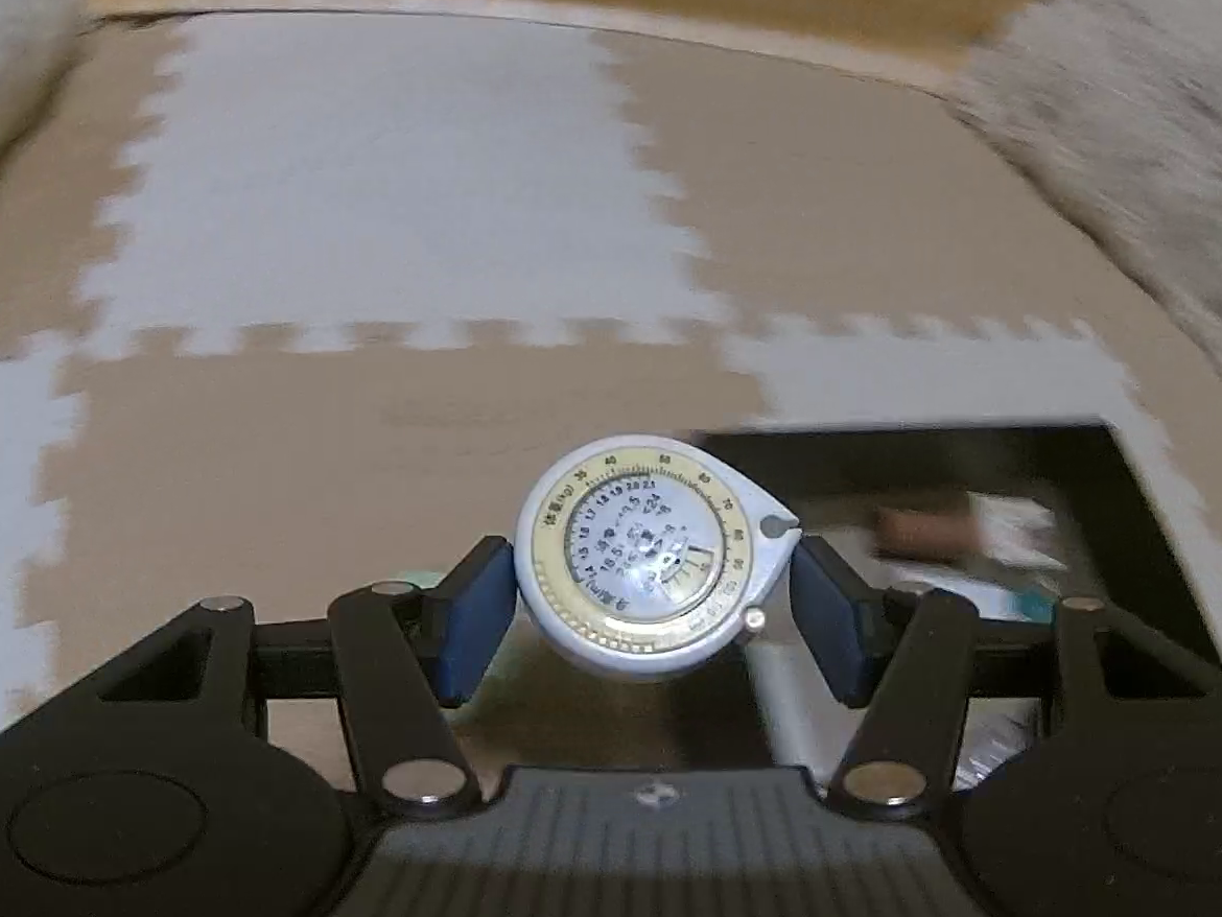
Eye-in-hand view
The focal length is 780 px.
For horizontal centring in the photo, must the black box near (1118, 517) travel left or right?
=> left
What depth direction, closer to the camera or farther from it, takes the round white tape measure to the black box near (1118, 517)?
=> farther
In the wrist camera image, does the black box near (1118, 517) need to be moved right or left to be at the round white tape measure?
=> left
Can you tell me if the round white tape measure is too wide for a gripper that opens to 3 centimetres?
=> Yep
